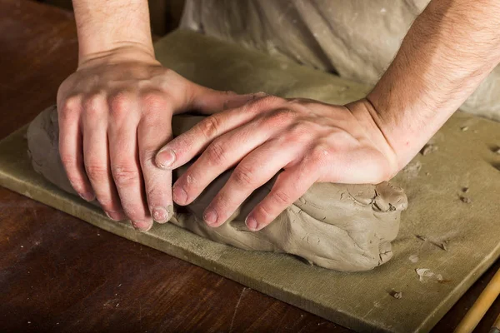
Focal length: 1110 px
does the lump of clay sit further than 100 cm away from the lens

no

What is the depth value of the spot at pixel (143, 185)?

Roughly 88.3 cm from the viewpoint.

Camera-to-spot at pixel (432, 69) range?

It's roughly 86.5 cm from the lens.

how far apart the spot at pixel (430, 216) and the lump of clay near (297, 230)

Roughly 13.2 cm.

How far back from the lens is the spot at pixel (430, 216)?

Approximately 92.7 cm.

